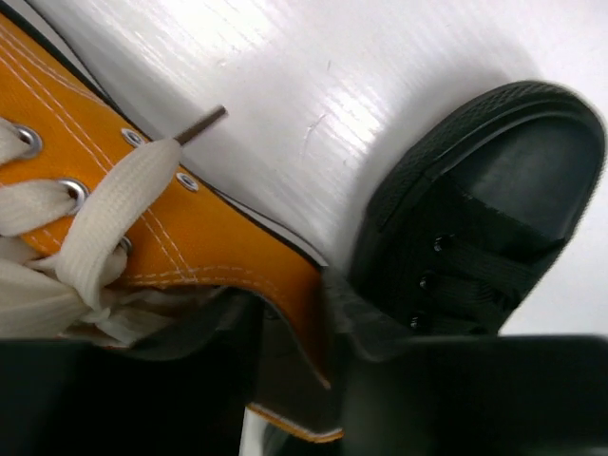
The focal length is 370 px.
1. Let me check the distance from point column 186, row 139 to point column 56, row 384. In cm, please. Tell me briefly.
Straight-line distance, point column 186, row 139 to point column 56, row 384: 13.1 cm.
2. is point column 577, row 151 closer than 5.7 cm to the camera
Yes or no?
no
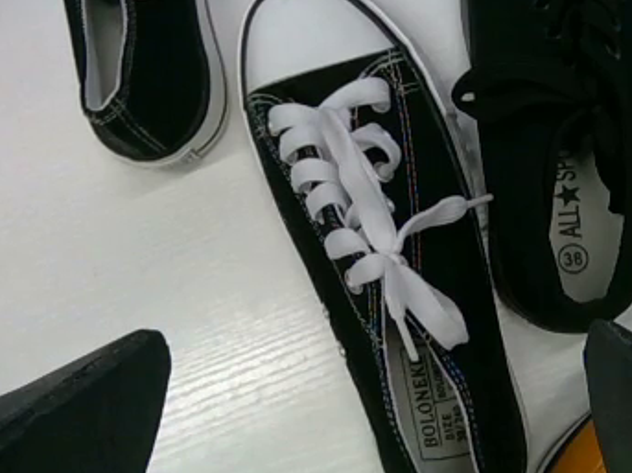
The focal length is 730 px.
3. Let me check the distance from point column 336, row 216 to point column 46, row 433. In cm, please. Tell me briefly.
Straight-line distance, point column 336, row 216 to point column 46, row 433: 17.4 cm.
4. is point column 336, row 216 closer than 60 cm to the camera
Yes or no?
yes
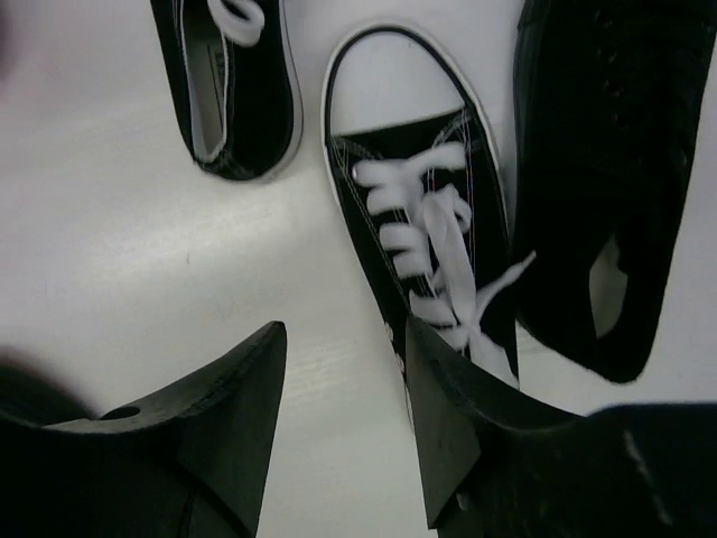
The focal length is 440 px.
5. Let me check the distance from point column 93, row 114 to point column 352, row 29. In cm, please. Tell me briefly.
Straight-line distance, point column 93, row 114 to point column 352, row 29: 15.8 cm.
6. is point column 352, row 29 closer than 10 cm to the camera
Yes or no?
no
